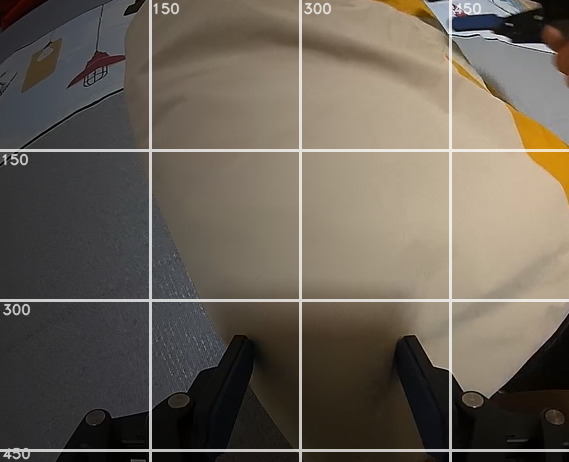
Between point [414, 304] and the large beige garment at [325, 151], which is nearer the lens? Point [414, 304] is the nearer one.
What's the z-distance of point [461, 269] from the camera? About 133 mm.
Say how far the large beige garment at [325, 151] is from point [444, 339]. Roughly 110 mm in a straight line.
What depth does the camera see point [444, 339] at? About 123 mm from the camera.
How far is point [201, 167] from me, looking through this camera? Somewhere near 149 mm.
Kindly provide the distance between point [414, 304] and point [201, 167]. Looks like 123 mm.
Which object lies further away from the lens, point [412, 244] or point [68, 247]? Point [68, 247] is deeper.
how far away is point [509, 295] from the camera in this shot That's 133 mm.
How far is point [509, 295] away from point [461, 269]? Just about 41 mm.
